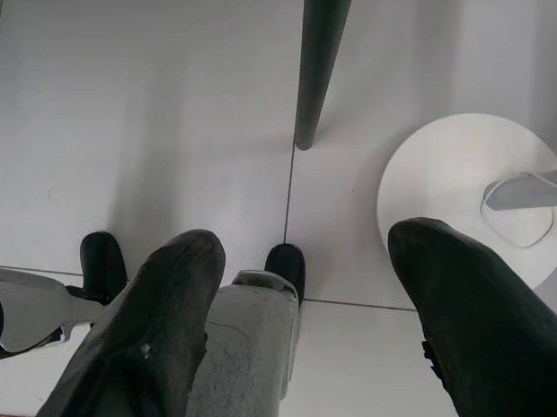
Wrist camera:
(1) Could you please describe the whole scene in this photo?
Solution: The camera looks down at a pale floor with thin dark seams, with two dark gripper fingers reaching in from the bottom. A dark pole stands near the top, and a round white base with a thin white cord is on the right. At the lower left are pale, leg-like parts with black ends resting near the floor.
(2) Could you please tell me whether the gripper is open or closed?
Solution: The gripper is open.
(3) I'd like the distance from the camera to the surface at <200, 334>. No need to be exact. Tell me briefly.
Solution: Its depth is about 83 mm.
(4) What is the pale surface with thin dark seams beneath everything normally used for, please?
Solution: Walking and standing on.
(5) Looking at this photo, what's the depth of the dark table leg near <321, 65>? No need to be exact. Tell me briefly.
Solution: About 286 mm from the camera.
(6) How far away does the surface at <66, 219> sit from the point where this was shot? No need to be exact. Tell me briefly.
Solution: About 641 mm from the camera.
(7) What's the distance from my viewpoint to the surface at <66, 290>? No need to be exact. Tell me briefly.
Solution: Estimated at 449 mm.
